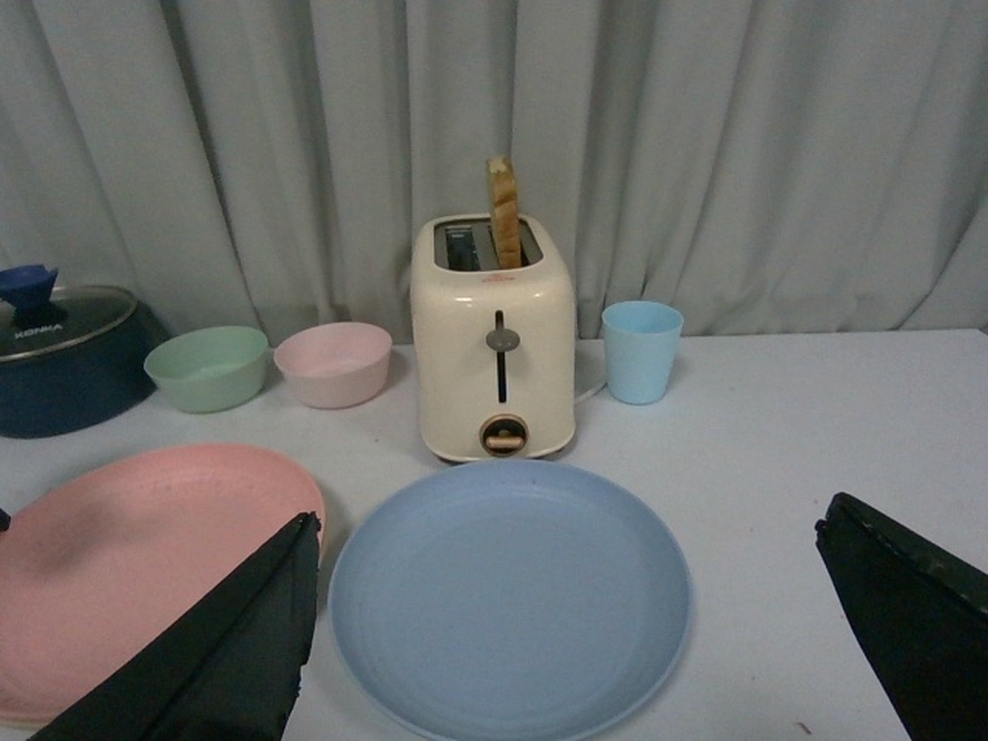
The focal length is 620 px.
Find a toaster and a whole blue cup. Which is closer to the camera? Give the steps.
Toaster: pixel (494, 355), depth ≈ 46.4 cm
Whole blue cup: pixel (641, 349), depth ≈ 56.4 cm
Depths: 46.4 < 56.4
Closer to the camera: toaster
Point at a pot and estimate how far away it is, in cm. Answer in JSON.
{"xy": [62, 378], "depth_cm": 55.8}
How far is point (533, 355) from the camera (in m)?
0.47
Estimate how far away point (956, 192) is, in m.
0.62
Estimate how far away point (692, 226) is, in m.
0.63
